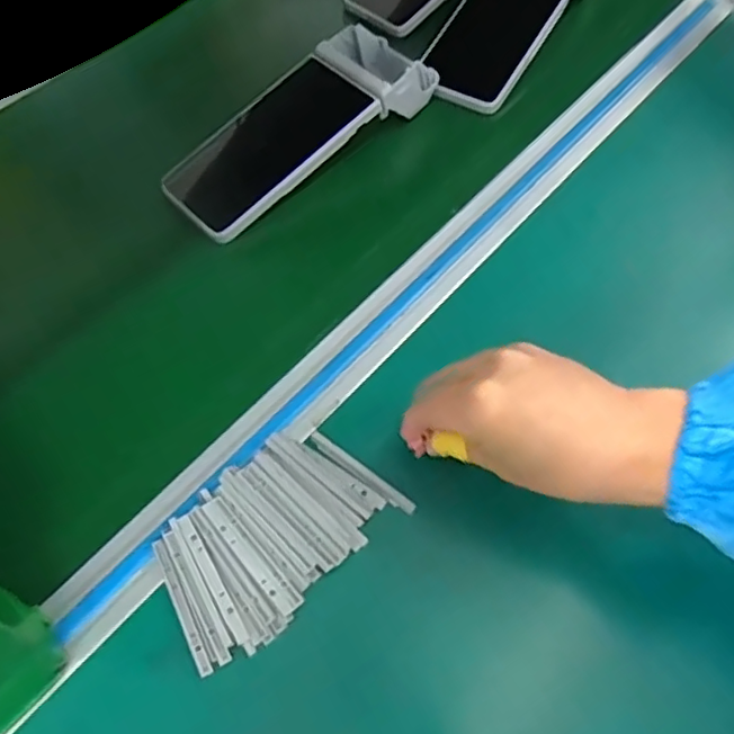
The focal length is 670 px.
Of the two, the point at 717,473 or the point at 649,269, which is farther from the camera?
the point at 649,269

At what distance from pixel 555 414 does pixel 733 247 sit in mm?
335

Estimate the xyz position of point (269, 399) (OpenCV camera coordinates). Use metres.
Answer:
(-0.061, 0.020, 0.424)

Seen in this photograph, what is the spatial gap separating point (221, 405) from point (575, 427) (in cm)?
32.7

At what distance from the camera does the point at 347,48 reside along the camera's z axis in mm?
552

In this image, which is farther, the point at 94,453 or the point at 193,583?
the point at 94,453

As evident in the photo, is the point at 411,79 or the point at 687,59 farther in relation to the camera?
the point at 687,59

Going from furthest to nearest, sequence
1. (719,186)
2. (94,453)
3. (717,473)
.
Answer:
1. (719,186)
2. (94,453)
3. (717,473)

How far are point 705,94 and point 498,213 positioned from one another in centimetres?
25.5

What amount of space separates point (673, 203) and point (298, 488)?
40.9 centimetres

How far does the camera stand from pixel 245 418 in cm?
42.1

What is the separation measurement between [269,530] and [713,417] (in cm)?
22.2

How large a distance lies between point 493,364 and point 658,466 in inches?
3.26

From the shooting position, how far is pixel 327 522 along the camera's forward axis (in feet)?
1.173

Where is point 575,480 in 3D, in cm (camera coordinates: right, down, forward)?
(9.4, 5.1, 30.1)

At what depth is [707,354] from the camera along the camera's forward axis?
22.38 inches

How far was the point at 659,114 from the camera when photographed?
57.7cm

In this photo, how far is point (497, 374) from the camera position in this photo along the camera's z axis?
12.15 inches

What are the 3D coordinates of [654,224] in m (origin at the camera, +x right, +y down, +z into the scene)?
(0.247, -0.122, 0.578)

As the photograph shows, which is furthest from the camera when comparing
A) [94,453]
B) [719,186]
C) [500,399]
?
[719,186]

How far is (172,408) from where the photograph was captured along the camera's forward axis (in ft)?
1.741

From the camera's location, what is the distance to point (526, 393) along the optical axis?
0.305 m

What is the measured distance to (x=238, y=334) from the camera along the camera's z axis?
1.868 ft
